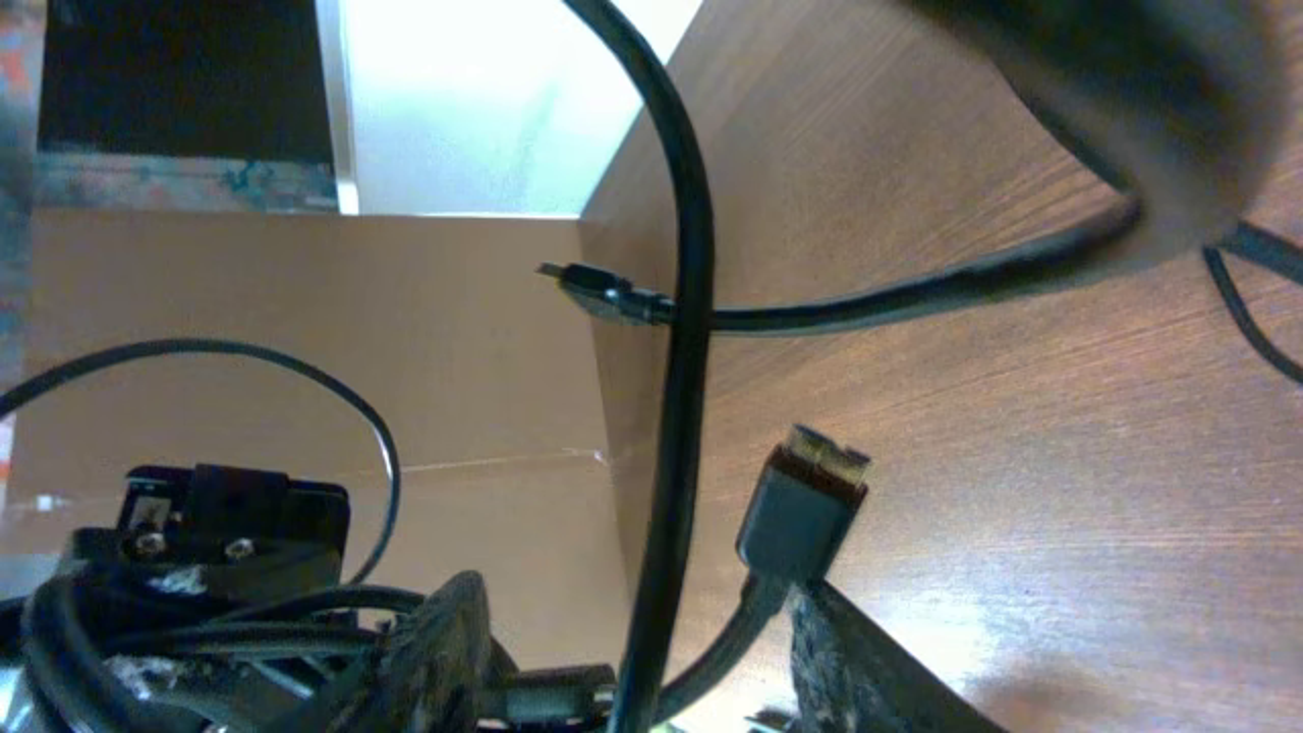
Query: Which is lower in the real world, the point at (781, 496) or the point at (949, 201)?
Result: It's the point at (949, 201).
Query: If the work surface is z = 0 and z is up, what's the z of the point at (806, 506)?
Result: Its height is 292 millimetres.
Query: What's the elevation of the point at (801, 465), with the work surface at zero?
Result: It's 292 millimetres up.
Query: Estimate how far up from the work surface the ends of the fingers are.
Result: The drop is 317 millimetres.
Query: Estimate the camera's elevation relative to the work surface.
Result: The camera is at 352 millimetres.
